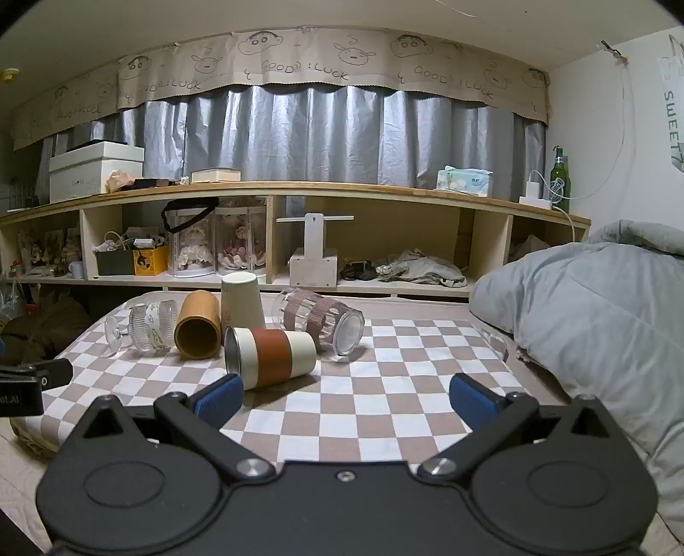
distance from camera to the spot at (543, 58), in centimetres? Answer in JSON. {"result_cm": 77.9}
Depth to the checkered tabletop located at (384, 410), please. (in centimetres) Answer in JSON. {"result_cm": 33.5}
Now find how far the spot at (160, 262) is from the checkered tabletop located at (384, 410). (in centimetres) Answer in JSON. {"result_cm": 87.8}
